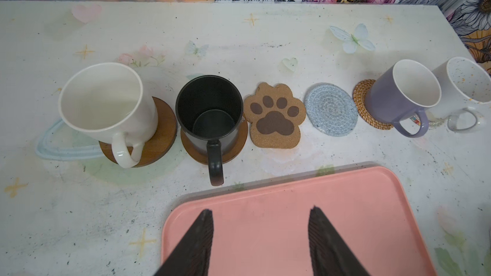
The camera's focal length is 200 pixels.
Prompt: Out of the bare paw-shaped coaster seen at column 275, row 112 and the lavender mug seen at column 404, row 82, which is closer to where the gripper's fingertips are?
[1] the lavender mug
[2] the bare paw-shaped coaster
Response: [2] the bare paw-shaped coaster

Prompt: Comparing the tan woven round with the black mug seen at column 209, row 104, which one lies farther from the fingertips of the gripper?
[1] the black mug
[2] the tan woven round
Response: [2] the tan woven round

